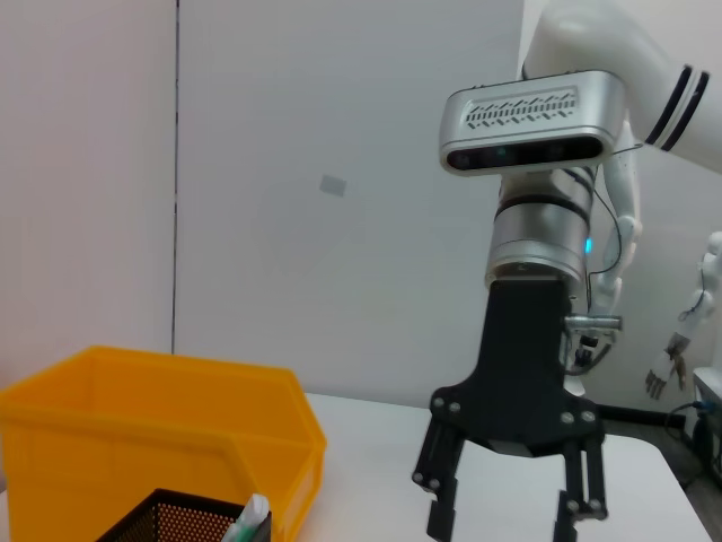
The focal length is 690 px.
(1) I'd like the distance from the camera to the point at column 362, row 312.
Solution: 84 cm, roughly.
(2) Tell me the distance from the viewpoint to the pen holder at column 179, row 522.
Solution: I'd estimate 39 cm.
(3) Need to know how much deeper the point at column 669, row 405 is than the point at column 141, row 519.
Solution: 241 cm.
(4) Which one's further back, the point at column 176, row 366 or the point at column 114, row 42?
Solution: The point at column 114, row 42 lies farther out.
